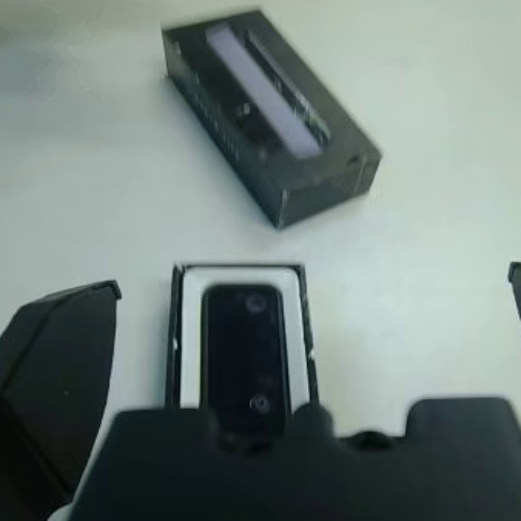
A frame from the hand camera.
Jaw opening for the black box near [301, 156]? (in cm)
~6.0 centimeters
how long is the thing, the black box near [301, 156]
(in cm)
~11.6 centimeters
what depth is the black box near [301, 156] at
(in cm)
~20.4 centimeters
